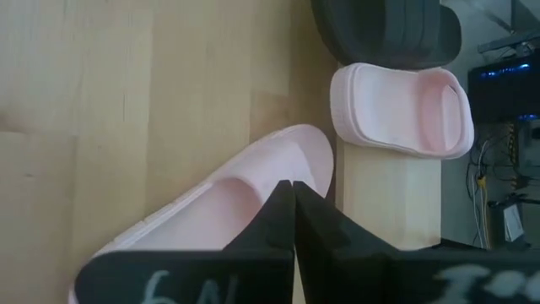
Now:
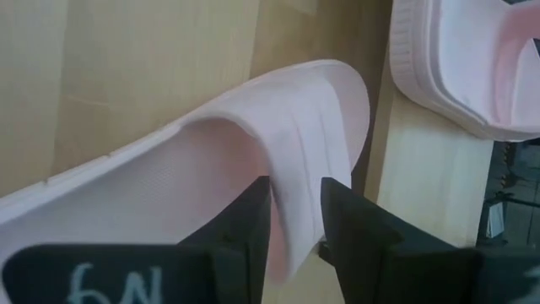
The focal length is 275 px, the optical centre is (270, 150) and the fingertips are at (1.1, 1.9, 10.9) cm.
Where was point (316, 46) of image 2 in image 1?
[292, 112]
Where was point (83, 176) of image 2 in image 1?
[167, 216]
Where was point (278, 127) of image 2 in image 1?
[266, 179]
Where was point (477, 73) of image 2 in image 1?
[402, 118]
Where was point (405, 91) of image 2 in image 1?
[346, 140]
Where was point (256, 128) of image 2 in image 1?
[253, 182]
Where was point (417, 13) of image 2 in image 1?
[342, 93]
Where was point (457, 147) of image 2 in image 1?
[405, 167]
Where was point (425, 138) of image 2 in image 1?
[376, 165]
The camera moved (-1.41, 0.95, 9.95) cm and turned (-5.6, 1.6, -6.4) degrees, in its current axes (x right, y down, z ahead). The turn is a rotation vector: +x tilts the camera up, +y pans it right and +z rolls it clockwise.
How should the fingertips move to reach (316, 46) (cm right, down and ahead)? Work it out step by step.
Match in image 1: (292, 112)
Lens distortion: small
With the camera's turn undone = (292, 112) rotated by (5.6, -1.6, 6.4) degrees = (290, 87)
Parallax in y = 87 - 46 = 41 px
Pixels from centre = 87 - 150 = -63 px
Depth = (focal length · move down - pixels from centre · move ahead) / parallax = (275 · 0.95 - (-63) · 9.95) / 41 = (261.25 - (-626.85)) / 41 = 888.1 / 41 = 21.7 cm
Right of the camera = (x - centre x) · depth / focal length = (316 - 270) · 21.7 / 275 = 3.6 cm
Down from the camera = (y - centre y) · depth / focal length = (46 - 150) · 21.7 / 275 = -8.2 cm
Offset = (right, down, depth) - fingertips = (3.6, -8.2, 21.7) - (1.1, 1.9, 10.9) = (2.5, -10.1, 10.8) cm
Is that point where the fingertips would close? no
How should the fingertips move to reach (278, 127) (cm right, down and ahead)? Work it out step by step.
Match in image 1: (266, 179)
Lens distortion: small
With the camera's turn undone = (266, 179) rotated by (5.6, -1.6, 6.4) degrees = (257, 151)
Parallax in y = 151 - 127 = 24 px
Pixels from centre = 151 - 150 = 1 px
Depth = (focal length · move down - pixels from centre · move ahead) / parallax = (275 · 0.95 - 1 · 9.95) / 24 = (261.25 - 9.95) / 24 = 251.3 / 24 = 10.5 cm
Right of the camera = (x - centre x) · depth / focal length = (278 - 270) · 10.5 / 275 = 0.3 cm
Down from the camera = (y - centre y) · depth / focal length = (127 - 150) · 10.5 / 275 = -0.9 cm
Offset = (right, down, depth) - fingertips = (0.3, -0.9, 10.5) - (1.1, 1.9, 10.9) = (-0.8, -2.8, -0.4) cm
Is that point where the fingertips would close? no
